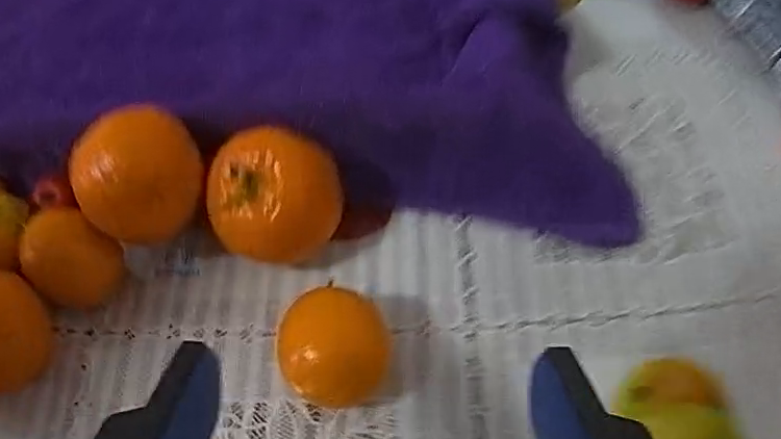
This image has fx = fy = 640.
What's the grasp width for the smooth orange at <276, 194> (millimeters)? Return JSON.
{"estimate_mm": 41}
